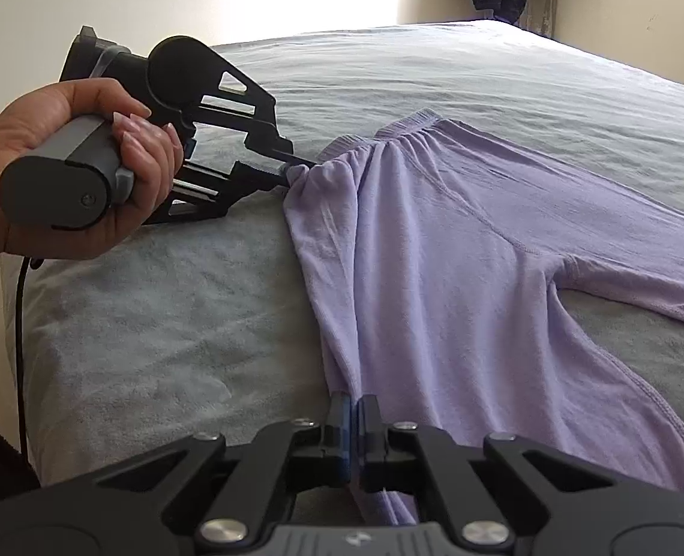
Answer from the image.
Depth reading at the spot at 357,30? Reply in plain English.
116.3cm or so.
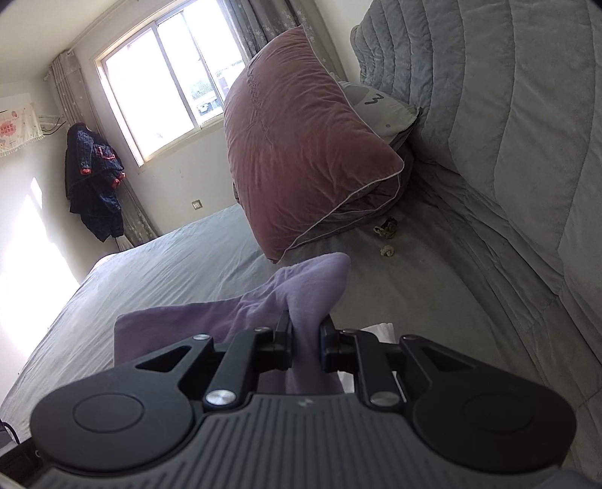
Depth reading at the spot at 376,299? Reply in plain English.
50.8cm or so.
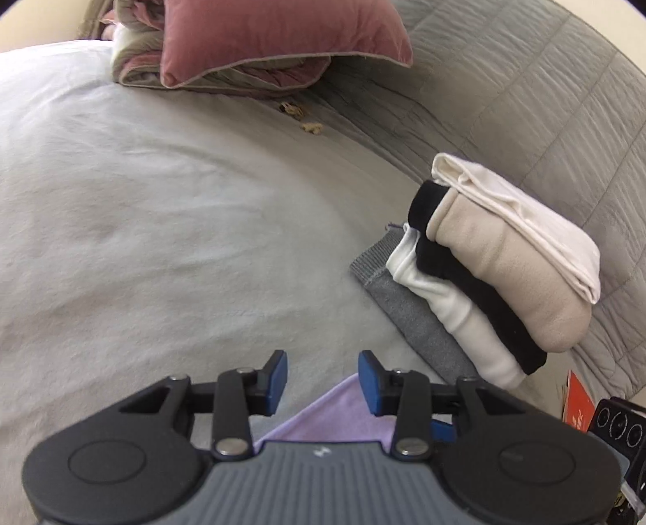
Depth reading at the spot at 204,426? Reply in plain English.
12.6cm or so.
